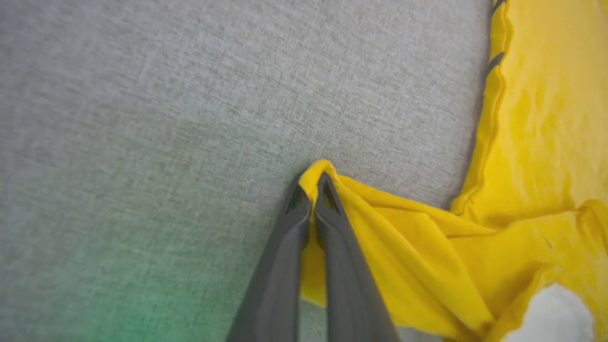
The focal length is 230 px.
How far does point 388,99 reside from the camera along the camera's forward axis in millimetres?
119

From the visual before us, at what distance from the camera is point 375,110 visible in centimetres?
11.7
